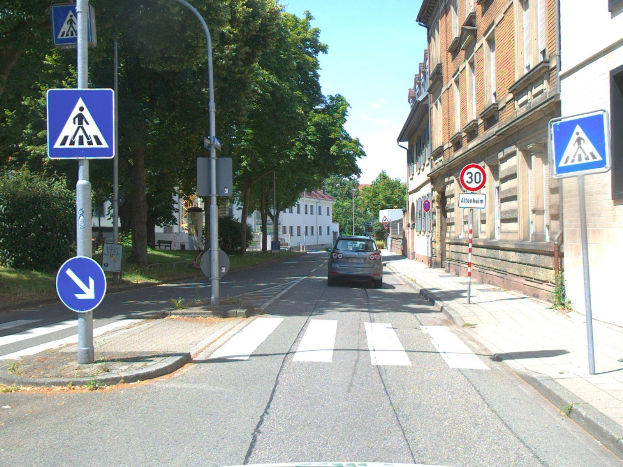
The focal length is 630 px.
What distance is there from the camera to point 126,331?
10.2 meters

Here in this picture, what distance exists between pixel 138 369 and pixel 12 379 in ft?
4.16

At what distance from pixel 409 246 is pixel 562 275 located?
3112cm

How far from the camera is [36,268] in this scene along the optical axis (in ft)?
69.4

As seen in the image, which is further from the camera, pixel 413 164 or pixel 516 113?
pixel 413 164

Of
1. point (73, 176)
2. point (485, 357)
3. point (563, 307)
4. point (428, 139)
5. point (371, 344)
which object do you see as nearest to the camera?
point (485, 357)

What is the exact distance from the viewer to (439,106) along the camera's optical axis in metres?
28.0

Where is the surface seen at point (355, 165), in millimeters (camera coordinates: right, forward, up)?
(3071, 43911, 4559)

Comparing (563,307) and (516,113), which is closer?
(563,307)

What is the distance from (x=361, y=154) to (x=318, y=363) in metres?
37.5

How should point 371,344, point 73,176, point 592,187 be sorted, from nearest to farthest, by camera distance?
point 371,344 → point 592,187 → point 73,176

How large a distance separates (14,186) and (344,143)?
955 inches

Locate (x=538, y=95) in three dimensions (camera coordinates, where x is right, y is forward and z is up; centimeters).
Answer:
(518, 1431, 300)

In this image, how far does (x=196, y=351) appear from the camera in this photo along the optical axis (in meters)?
8.38

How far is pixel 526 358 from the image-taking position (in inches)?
329

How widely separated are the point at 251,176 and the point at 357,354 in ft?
120

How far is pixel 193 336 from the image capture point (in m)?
9.78

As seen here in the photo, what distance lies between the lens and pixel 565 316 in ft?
38.7

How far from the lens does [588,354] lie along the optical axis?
27.6 feet

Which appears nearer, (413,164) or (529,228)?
(529,228)

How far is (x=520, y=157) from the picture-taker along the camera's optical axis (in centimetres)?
1580

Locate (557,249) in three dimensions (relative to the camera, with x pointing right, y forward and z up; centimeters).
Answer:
(499, 1277, -31)

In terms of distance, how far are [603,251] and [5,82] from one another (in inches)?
538
